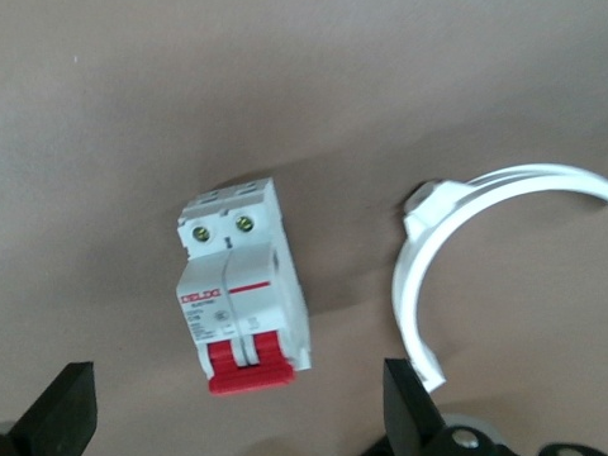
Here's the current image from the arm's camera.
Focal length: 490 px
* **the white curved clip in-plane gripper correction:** 8.4 centimetres to the right; 4.8 centimetres up
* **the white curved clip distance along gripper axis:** 5.2 centimetres
